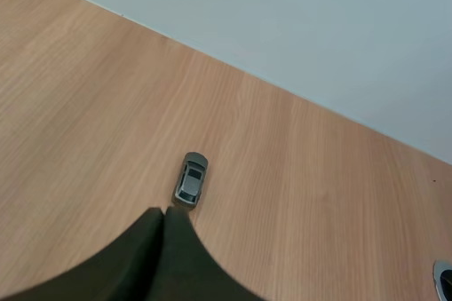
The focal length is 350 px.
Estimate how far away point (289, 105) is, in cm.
51.2
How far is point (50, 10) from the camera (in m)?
0.47
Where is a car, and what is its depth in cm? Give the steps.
Pixel: (186, 196)
Opposite edges: (179, 176), (202, 183)
Apparent size = √((202 - 179)² + (183 - 176)²) = 24 px
Actual size ≈ 2.4 cm
Depth = focal length · actual size / apparent size = 350 · 2.4 / 24 = 35.0 cm
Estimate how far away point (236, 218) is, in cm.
36.2
